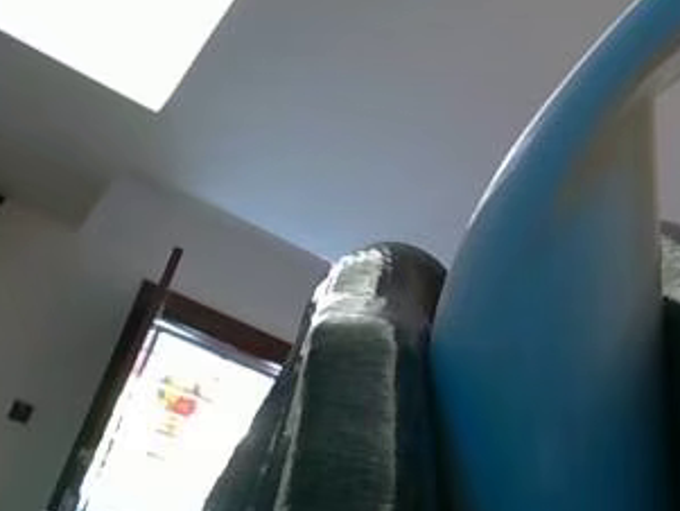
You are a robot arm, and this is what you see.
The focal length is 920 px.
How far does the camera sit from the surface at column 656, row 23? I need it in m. The camera is 0.063m from the surface at column 656, row 23.
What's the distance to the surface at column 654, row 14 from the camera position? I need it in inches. The camera is 2.5in from the surface at column 654, row 14.
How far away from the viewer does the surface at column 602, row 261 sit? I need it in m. It's 0.067m away.
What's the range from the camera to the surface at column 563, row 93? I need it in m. I'd estimate 0.068m.
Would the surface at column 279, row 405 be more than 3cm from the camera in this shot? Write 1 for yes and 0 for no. 1
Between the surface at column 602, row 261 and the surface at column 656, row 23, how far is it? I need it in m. About 0.017m apart.
